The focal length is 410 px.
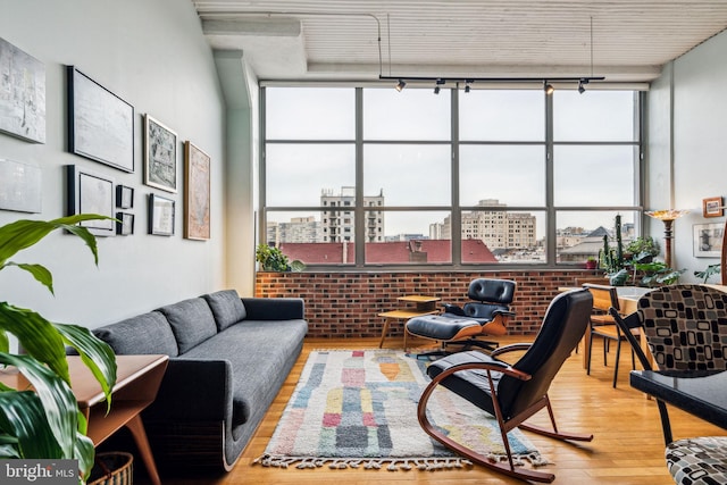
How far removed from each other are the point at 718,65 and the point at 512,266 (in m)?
3.16

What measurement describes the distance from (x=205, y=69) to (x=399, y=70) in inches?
93.0

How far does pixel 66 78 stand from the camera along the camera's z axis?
2.12m

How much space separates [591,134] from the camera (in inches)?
220

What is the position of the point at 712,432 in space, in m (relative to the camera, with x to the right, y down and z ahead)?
(2.16, 1.17, 2.50)

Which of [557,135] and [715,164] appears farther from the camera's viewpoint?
[557,135]

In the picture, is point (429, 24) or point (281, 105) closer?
point (429, 24)

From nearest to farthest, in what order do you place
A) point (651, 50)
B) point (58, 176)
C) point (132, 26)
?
point (58, 176) → point (132, 26) → point (651, 50)

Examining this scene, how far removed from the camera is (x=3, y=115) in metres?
1.71

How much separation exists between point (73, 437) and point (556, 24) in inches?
208

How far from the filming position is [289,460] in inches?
84.6

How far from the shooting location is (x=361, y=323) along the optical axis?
5.16 meters

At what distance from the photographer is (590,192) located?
556 centimetres

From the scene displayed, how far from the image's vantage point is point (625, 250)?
213 inches

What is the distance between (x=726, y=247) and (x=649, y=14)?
2525mm

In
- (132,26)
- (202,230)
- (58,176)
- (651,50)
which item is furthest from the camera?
(651,50)

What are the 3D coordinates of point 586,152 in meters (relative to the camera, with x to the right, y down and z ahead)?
(3.08, -1.24, 5.59)

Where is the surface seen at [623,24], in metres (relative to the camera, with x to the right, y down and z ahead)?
(2.84, -2.39, 4.44)

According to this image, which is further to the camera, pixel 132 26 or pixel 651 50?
pixel 651 50

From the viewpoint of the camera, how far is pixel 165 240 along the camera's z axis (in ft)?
10.7

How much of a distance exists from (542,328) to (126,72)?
3.03m

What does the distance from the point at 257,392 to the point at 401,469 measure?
0.87 meters

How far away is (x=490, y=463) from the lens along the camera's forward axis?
81.4 inches
